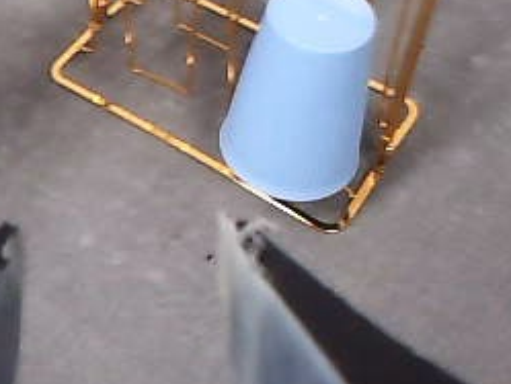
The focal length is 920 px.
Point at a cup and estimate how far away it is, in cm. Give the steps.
Position in the image: (292, 130)
Edges: (244, 68), (364, 111)
Apparent size = sqrt((364 - 244)^2 + (111 - 68)^2) = 127 px
Physical size ≈ 6.8 cm
Distance = focal length * physical size / apparent size = 920 * 6.8 / 127 = 49.3 cm
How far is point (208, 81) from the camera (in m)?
0.636
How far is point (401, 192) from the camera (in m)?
0.574
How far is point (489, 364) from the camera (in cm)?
49.9
